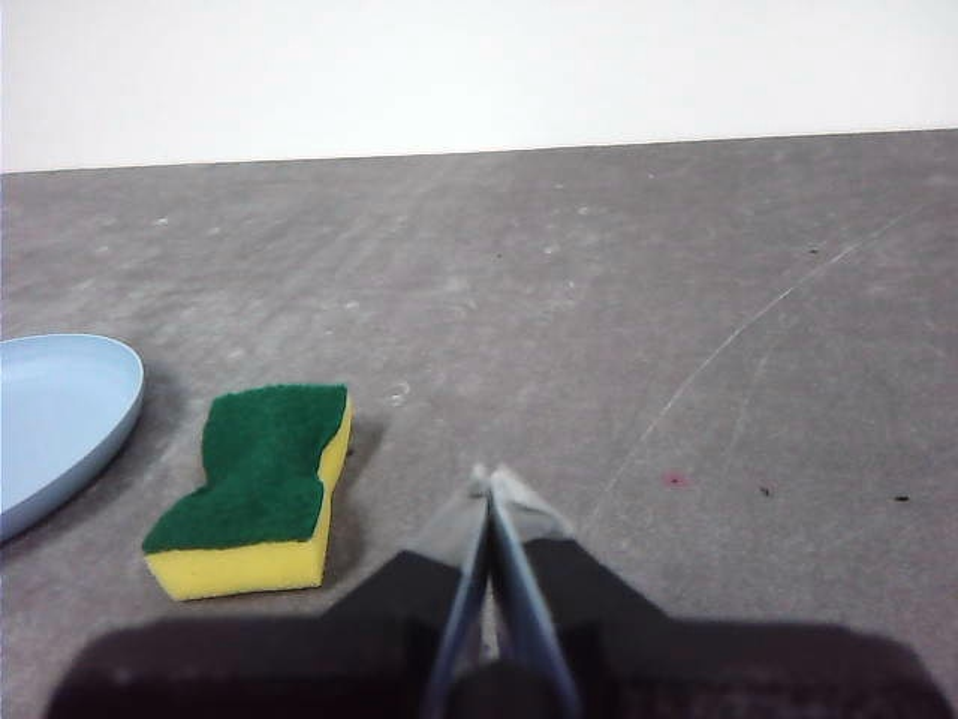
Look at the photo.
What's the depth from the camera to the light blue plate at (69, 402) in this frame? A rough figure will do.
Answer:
About 399 mm.
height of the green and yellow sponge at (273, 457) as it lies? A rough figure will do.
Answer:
About 38 mm.
